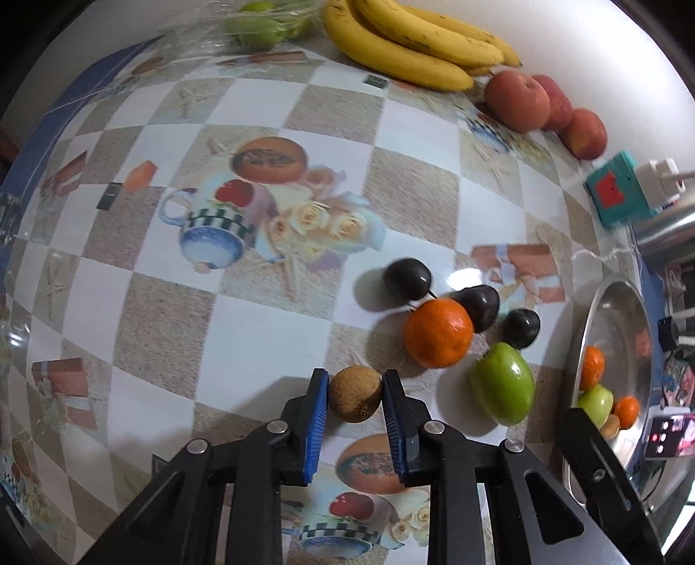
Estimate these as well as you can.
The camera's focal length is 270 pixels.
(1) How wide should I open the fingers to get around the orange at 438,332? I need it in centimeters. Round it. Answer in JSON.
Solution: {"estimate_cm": 3}
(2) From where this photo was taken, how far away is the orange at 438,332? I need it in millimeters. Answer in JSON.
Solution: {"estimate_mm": 117}
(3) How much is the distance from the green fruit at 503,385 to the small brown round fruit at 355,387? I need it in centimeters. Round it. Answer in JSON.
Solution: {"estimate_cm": 8}
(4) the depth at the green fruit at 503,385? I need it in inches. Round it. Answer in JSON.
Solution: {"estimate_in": 5}
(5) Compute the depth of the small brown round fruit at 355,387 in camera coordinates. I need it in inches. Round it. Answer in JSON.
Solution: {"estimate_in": 4}
